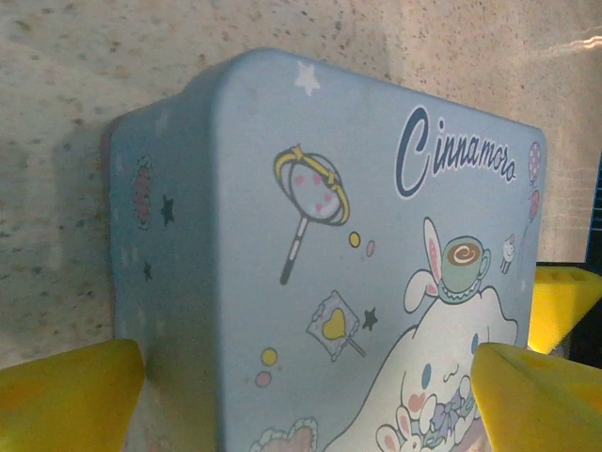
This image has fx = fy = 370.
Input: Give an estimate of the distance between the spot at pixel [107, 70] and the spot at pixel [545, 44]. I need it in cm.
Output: 43 cm
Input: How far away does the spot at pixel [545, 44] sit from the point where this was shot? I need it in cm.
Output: 37 cm
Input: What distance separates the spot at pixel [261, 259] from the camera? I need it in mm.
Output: 68 mm
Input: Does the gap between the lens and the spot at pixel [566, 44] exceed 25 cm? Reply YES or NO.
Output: YES
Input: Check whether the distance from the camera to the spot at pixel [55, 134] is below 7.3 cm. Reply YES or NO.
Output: NO
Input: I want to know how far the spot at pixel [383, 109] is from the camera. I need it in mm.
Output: 85 mm
